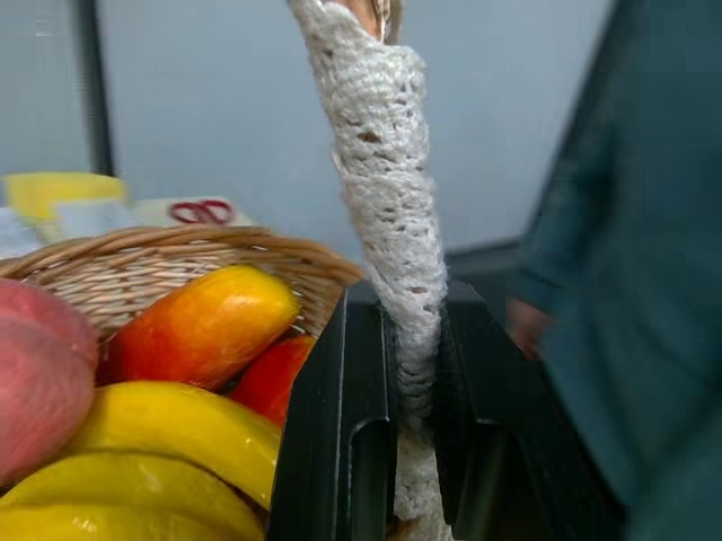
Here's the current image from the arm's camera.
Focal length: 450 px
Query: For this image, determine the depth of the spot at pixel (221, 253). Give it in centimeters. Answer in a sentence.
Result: The spot at pixel (221, 253) appears at a camera distance of 24.5 centimeters.
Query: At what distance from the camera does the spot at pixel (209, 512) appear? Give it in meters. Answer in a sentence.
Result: From the lens, the spot at pixel (209, 512) is about 0.147 meters away.
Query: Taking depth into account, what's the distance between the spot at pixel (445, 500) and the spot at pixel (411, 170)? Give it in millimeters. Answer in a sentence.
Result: The spot at pixel (445, 500) and the spot at pixel (411, 170) sit about 51 millimeters from each other.
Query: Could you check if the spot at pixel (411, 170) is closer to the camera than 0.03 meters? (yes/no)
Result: no
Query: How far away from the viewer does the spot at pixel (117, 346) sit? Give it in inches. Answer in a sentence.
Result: Relative to the camera, the spot at pixel (117, 346) sits at a depth of 8.3 inches.
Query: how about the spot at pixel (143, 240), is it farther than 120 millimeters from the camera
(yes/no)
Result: yes
